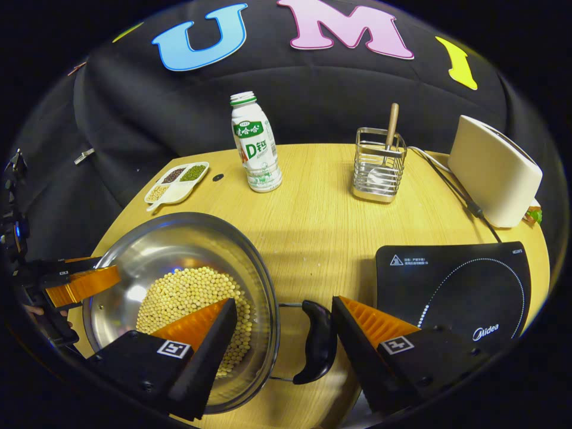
what is distance of the drink bottle at x=255, y=143 to the camera
[cm] Tell me briefly. If something is missing from the image, reply "None".
Answer:
About 28.6 cm from the camera.
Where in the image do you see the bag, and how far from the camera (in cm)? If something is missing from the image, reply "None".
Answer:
None
